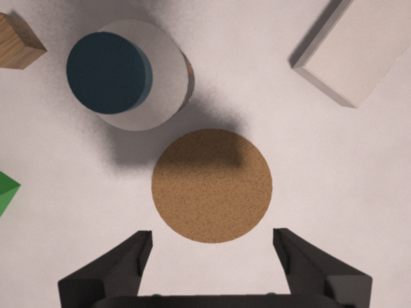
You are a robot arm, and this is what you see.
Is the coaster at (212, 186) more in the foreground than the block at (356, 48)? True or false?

false

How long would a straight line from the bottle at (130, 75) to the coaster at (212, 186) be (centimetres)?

14.4cm

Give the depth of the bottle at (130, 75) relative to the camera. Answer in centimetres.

10.3cm

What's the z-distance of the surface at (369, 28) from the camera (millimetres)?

179mm

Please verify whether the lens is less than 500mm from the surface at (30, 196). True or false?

true

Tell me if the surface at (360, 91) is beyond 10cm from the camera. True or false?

true

